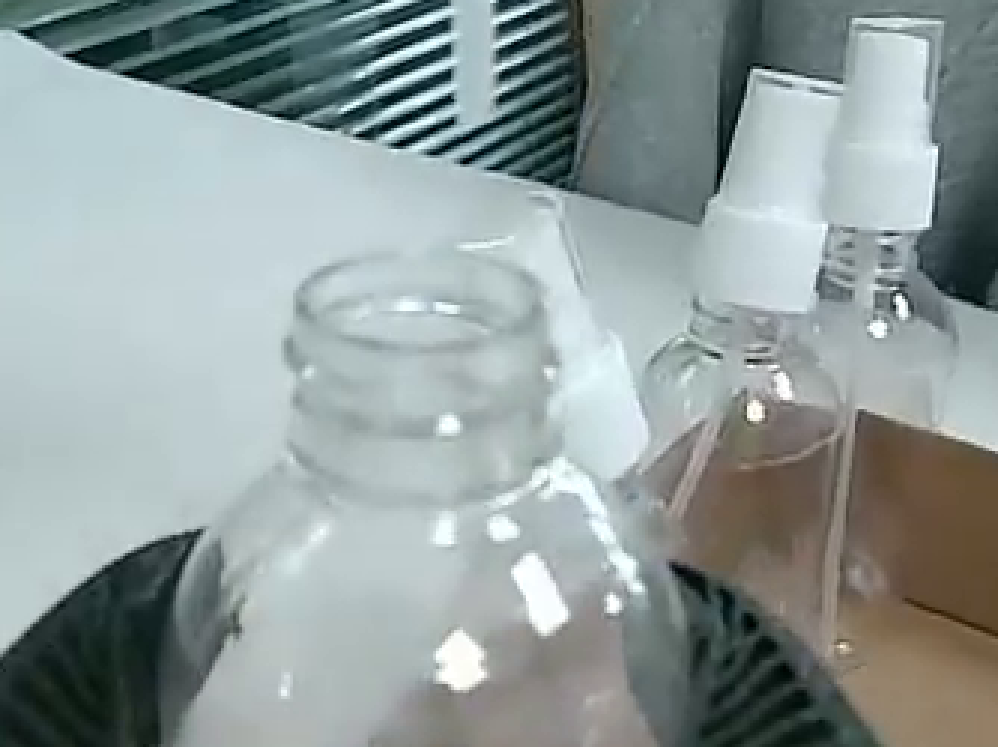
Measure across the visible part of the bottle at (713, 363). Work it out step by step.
True size ~ 3.2 cm
Opposite edges: (649, 363), (817, 363)
Size in the image = 817 - 649 = 168 px
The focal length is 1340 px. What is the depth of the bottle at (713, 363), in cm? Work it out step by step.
Depth = focal length * true size / size in the image = 1340 * 3.2 / 168 = 25.5 cm
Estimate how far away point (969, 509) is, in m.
0.314
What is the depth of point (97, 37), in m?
0.901
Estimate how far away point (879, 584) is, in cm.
33.0
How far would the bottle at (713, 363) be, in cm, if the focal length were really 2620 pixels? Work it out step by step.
Depth = focal length * true size / size in the image = 2620 * 3.2 / 168 = 49.9 cm
